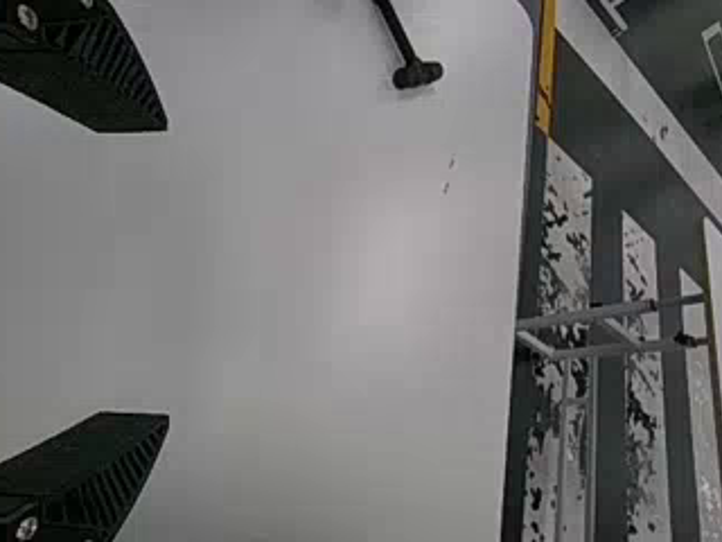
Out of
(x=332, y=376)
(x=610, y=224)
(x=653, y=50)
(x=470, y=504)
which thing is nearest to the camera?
(x=332, y=376)

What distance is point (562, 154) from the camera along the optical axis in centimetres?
242.8

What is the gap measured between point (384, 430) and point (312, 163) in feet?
0.80

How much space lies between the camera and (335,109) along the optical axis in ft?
1.57

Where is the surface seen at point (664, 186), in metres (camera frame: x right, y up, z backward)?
(1.990, 0.557, -3.248)

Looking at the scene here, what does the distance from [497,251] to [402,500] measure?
1.007 ft

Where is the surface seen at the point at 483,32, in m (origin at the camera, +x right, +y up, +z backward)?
(0.175, 0.340, -0.698)

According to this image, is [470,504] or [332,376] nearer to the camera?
[332,376]

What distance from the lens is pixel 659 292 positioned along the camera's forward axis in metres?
2.82

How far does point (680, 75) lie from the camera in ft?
13.54

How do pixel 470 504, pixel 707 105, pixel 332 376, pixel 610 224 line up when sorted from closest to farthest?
pixel 332 376
pixel 470 504
pixel 610 224
pixel 707 105

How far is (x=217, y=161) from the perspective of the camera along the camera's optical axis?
0.38 meters

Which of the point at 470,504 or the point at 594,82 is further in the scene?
the point at 594,82

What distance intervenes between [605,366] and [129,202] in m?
2.33

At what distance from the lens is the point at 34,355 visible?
27.8 cm

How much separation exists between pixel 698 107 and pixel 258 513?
16.893ft

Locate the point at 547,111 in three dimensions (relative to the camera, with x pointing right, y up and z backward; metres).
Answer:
(0.916, 0.786, -2.430)

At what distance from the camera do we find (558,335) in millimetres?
2059

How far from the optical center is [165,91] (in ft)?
1.21

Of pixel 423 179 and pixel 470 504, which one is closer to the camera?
pixel 470 504

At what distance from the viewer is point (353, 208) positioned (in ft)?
1.52

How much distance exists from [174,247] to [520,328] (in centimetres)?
151.0

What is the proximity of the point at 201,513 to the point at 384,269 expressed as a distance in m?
0.26
